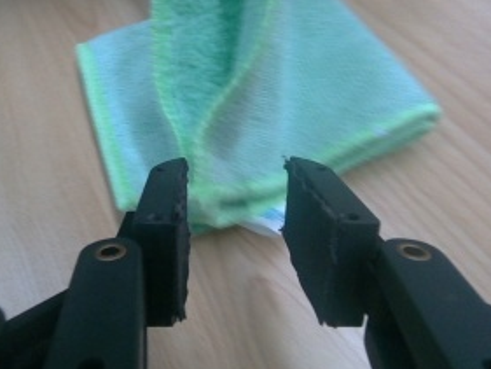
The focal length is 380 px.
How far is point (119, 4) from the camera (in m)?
0.233
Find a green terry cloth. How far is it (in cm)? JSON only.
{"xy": [254, 79], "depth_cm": 15.6}
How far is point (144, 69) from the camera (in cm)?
19.2
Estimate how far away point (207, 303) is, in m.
0.140
